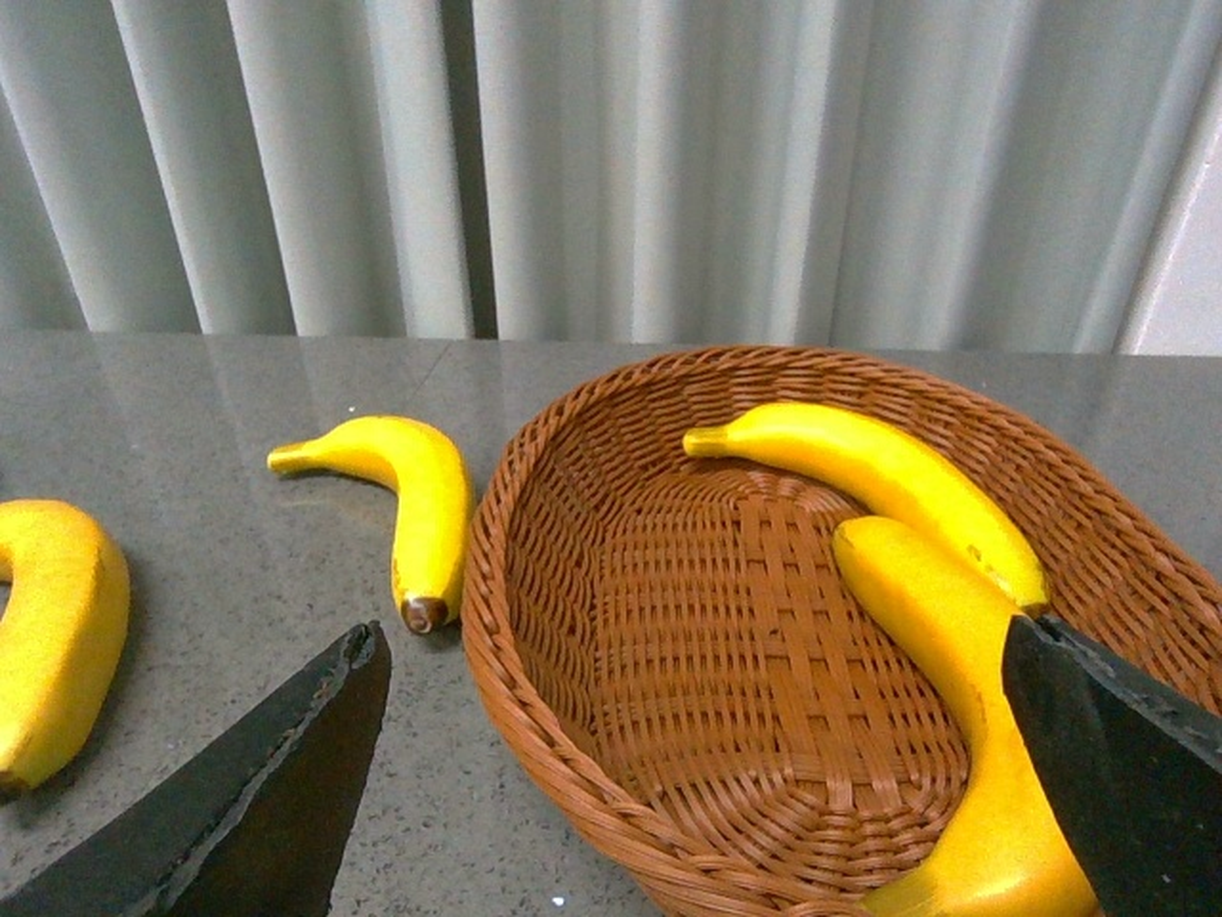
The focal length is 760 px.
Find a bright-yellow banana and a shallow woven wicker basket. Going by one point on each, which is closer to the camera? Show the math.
Bright-yellow banana: pixel (850, 449), depth ≈ 38.5 cm
Shallow woven wicker basket: pixel (680, 673), depth ≈ 29.5 cm
Compare the depths: 29.5 < 38.5
Closer: shallow woven wicker basket
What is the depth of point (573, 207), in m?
0.624
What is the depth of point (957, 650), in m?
0.258
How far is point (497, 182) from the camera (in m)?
0.586
